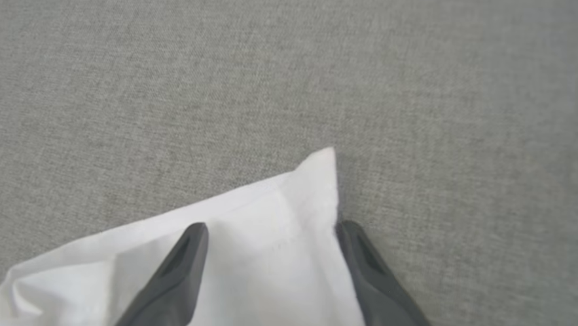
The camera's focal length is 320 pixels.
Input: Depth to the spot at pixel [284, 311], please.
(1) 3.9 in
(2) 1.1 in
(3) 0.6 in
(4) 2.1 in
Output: (1) 3.9 in
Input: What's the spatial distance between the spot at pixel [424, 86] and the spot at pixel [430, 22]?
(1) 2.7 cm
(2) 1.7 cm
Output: (1) 2.7 cm
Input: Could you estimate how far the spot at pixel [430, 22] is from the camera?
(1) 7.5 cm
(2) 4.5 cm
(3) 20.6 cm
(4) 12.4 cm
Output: (4) 12.4 cm
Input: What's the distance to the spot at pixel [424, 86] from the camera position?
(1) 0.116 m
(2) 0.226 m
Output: (1) 0.116 m
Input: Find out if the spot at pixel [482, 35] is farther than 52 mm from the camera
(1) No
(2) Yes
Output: (2) Yes
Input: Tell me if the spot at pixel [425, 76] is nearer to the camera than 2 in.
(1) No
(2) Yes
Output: (1) No
